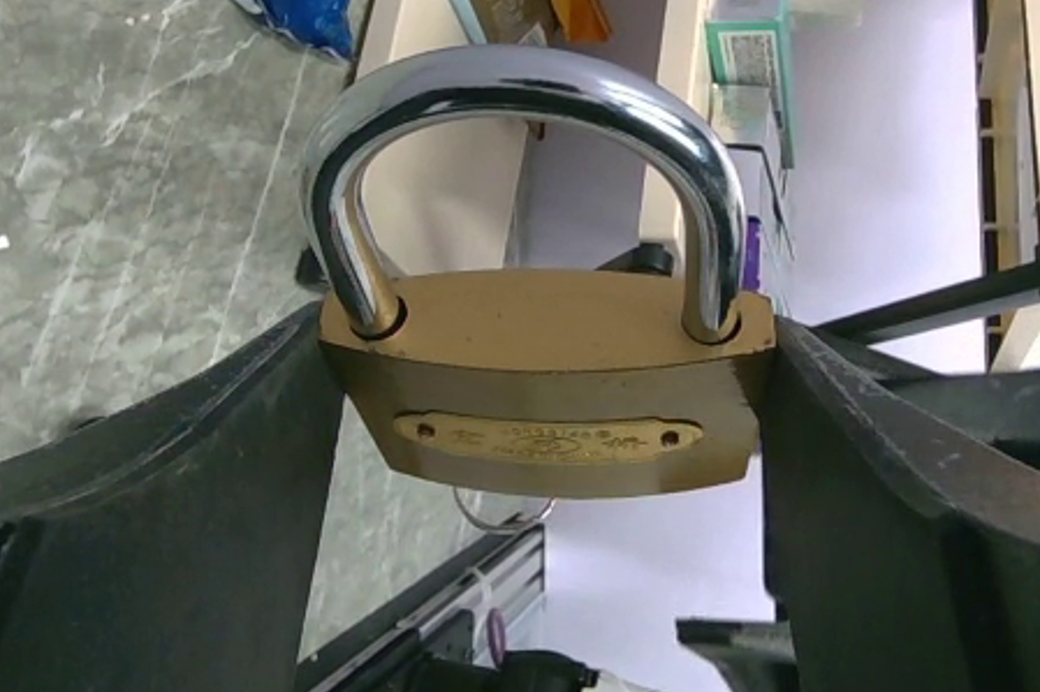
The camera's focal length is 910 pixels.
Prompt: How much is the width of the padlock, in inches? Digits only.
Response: 2.3

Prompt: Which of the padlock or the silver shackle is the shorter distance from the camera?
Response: silver shackle

